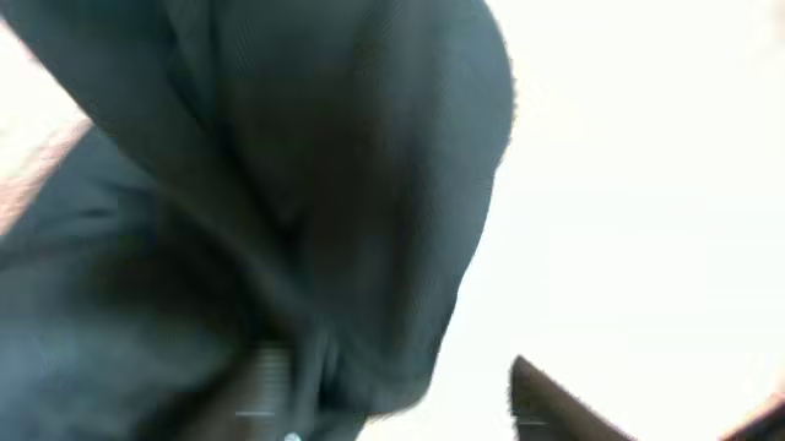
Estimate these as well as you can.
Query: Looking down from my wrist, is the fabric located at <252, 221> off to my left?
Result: yes
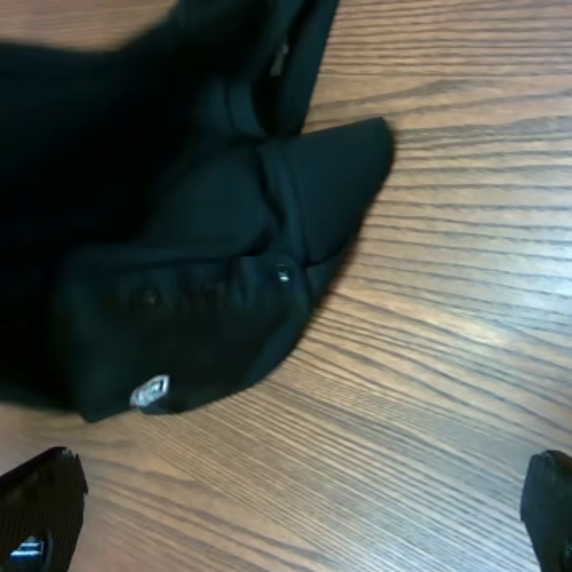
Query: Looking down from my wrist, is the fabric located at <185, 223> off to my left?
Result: yes
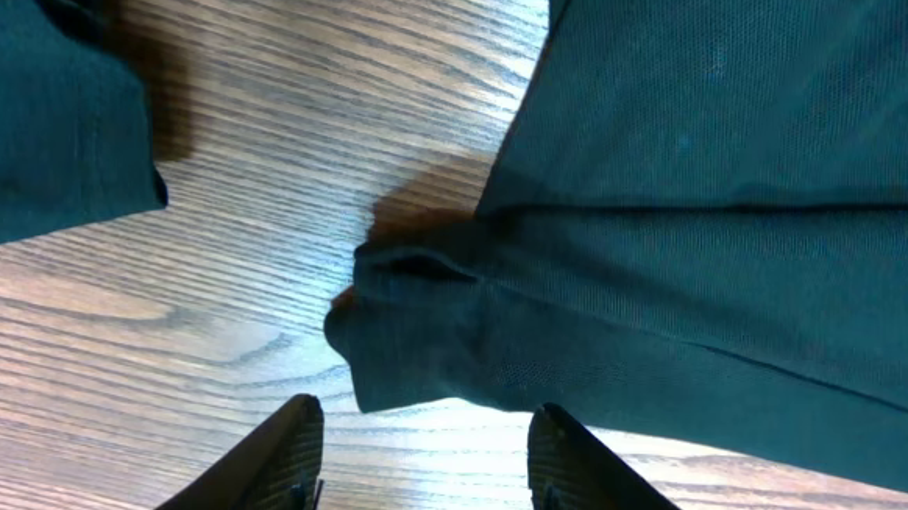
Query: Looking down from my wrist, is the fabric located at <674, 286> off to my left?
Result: no
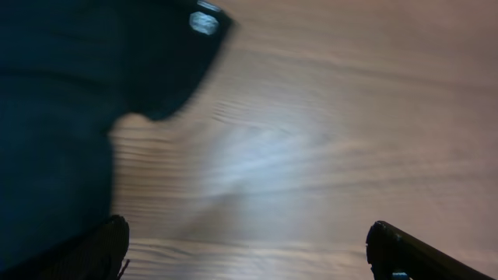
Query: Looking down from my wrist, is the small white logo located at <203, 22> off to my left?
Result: yes
